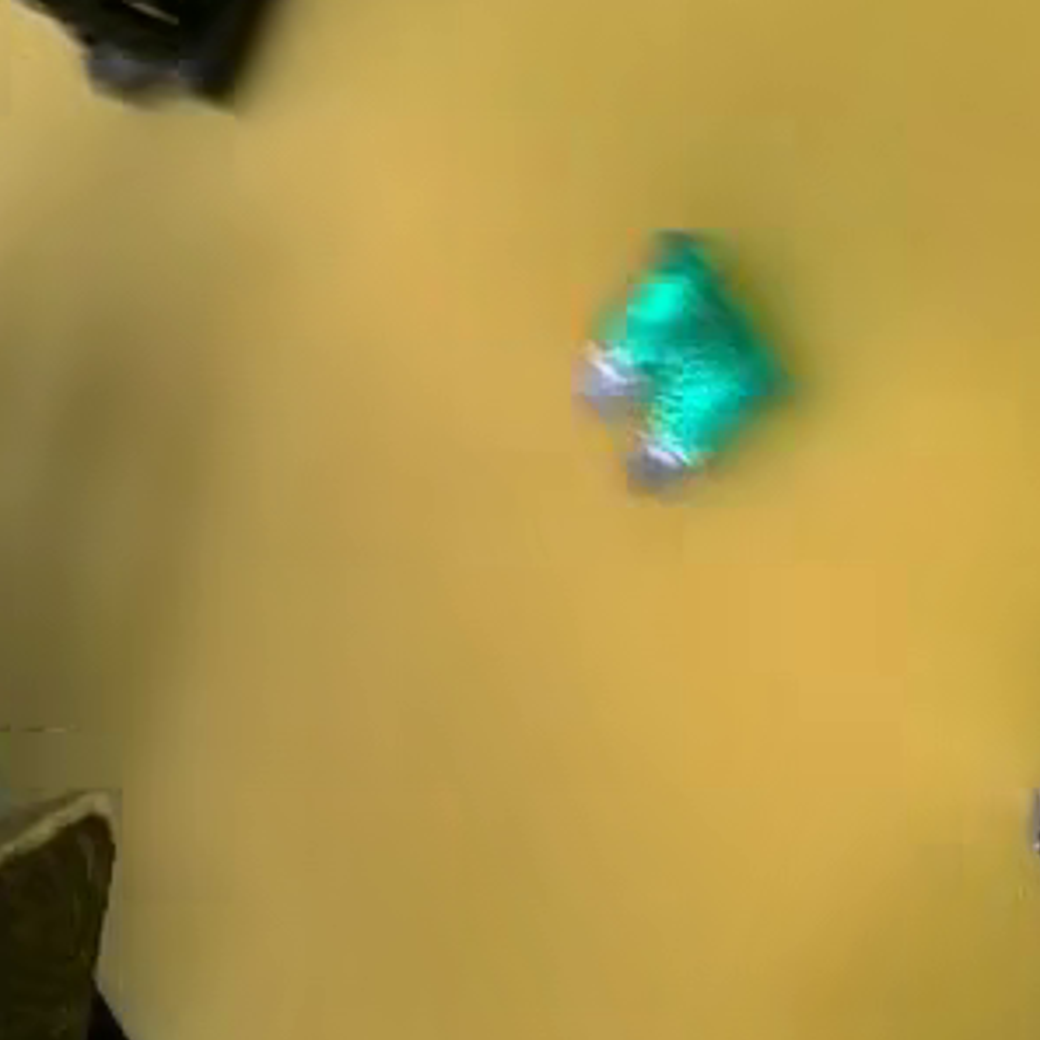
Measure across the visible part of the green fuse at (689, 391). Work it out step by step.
True size ≈ 1.6 cm
Edge pixels: (627, 292), (728, 452)
Size in pixels = √((728 − 627)² + (452 − 292)²) = 189 px
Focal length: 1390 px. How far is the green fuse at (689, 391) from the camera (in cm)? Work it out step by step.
Distance from the camera = focal length × true size / size in pixels = 1390 × 1.6 / 189 = 11.8 cm
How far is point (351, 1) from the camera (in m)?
0.166
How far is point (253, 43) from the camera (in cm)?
18.1
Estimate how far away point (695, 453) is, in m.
0.123
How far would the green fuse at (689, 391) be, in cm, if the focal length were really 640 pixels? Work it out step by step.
Distance from the camera = focal length × true size / size in pixels = 640 × 1.6 / 189 = 5.4 cm
